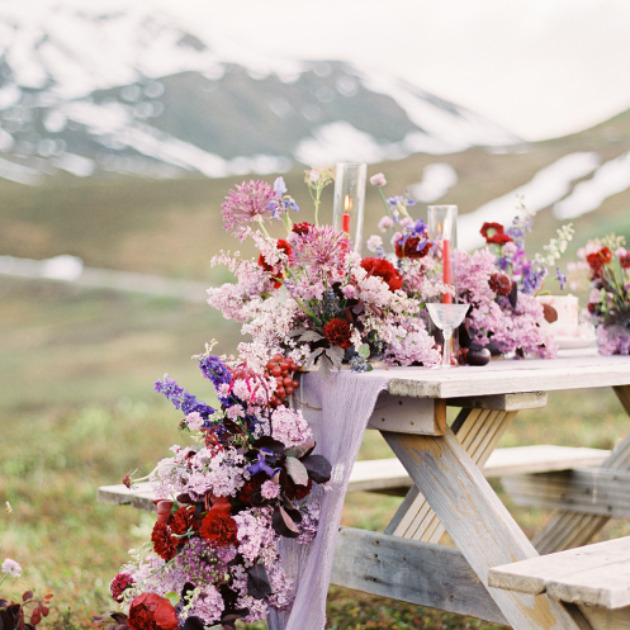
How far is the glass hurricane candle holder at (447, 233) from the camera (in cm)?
311.1
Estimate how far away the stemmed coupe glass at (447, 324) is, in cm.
292.4
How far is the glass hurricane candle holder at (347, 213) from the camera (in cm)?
297.9
